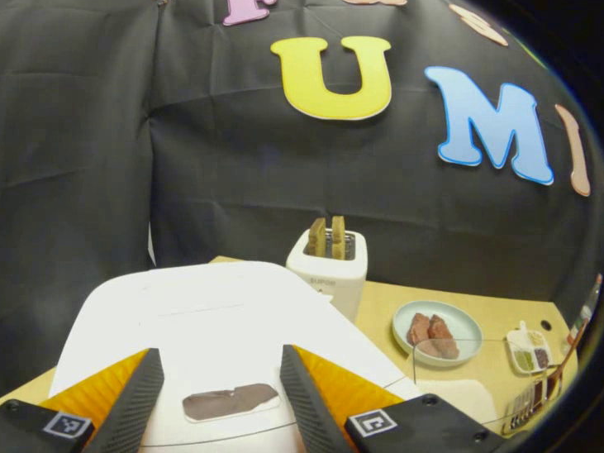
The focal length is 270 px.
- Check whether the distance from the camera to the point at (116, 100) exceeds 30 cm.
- Yep.
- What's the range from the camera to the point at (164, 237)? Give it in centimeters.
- 90.0 cm.
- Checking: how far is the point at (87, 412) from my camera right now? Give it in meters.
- 0.050 m.
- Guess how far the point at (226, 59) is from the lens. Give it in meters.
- 0.658 m.
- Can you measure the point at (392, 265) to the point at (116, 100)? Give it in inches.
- 41.2 in.
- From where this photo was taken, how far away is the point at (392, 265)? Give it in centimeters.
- 71.3 cm.
